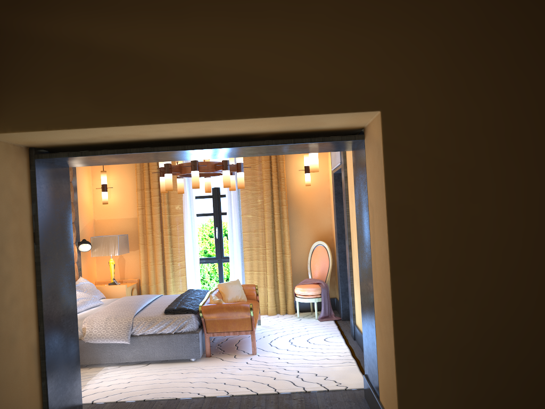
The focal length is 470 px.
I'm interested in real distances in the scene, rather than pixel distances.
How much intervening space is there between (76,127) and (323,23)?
166 cm

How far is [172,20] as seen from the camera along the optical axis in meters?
2.93

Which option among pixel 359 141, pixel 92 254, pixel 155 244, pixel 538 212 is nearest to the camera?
pixel 538 212

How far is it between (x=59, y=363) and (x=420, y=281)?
2.80 meters

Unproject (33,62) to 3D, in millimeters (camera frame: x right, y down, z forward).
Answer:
(-1490, -948, 2938)

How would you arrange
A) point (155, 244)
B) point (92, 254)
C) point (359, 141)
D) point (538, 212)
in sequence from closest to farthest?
point (538, 212)
point (359, 141)
point (92, 254)
point (155, 244)

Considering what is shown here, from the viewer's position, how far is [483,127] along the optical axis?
291 centimetres

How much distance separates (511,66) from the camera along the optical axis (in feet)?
9.54

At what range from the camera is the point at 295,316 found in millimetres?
7381

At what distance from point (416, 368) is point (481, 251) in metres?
0.83

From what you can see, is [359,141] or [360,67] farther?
[359,141]

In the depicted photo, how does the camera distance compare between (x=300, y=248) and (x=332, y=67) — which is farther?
(x=300, y=248)

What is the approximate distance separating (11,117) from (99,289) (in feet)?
14.9

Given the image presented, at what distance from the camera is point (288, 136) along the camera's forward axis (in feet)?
11.9

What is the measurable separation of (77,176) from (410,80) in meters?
5.76

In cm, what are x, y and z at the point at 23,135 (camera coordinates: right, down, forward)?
(-159, -51, 302)

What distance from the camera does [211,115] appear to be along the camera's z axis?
2.93 metres

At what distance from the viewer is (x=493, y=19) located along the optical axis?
291 cm

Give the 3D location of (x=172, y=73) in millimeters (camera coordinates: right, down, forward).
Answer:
(-623, -873, 2929)

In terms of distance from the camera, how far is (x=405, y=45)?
2914 millimetres

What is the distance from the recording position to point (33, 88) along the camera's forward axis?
2.94 m

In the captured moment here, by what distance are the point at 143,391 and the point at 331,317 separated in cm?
337

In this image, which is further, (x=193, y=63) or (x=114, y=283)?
(x=114, y=283)
